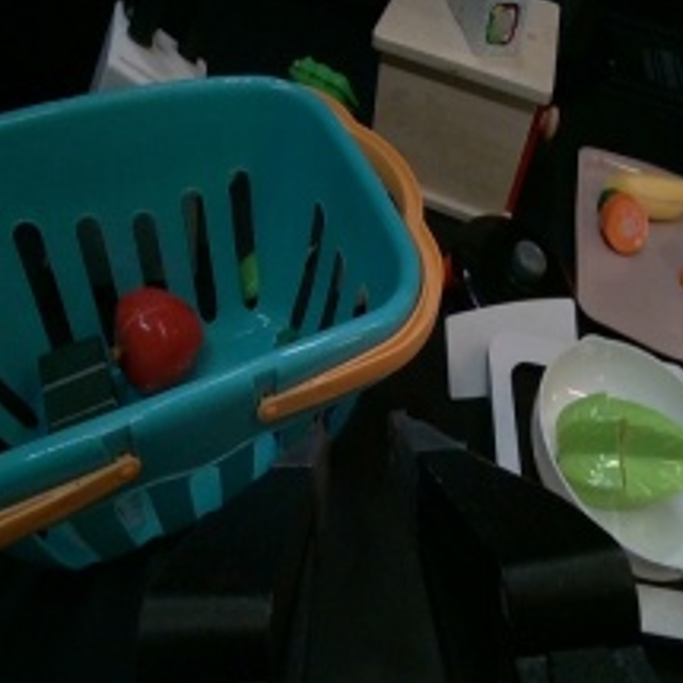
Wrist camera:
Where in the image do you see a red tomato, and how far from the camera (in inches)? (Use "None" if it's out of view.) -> 157,338, 11.3 inches
